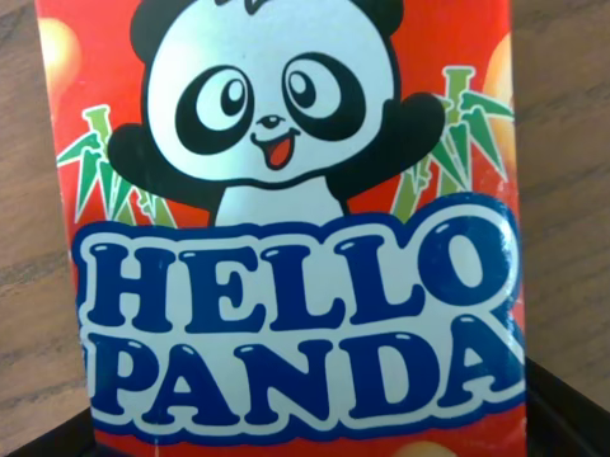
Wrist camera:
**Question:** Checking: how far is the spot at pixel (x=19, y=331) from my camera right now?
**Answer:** about 4 inches

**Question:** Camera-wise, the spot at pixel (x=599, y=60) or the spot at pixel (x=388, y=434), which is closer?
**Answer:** the spot at pixel (x=388, y=434)

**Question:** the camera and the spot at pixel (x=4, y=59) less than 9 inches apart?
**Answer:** yep

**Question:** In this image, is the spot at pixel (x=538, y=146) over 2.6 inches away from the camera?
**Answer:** yep

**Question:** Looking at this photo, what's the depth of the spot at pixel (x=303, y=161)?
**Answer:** about 2 inches

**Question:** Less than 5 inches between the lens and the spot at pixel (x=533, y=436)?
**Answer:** yep

